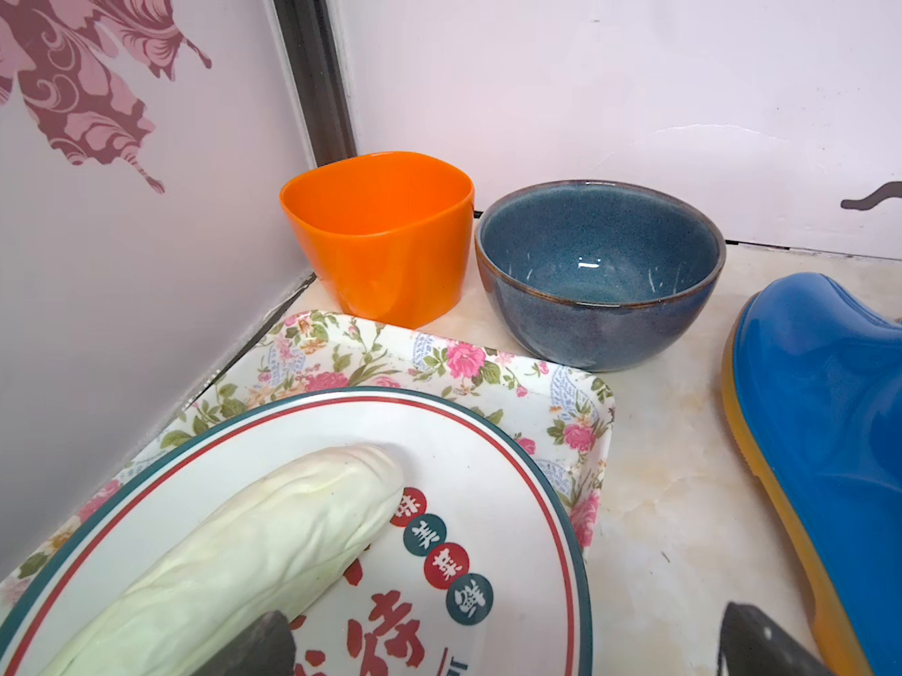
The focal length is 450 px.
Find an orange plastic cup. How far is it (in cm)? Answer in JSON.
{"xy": [381, 210], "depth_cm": 32.2}
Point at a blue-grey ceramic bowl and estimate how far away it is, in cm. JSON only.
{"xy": [599, 257], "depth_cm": 30.4}
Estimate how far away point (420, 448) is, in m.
0.208
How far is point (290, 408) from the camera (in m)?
0.212
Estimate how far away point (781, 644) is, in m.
0.079
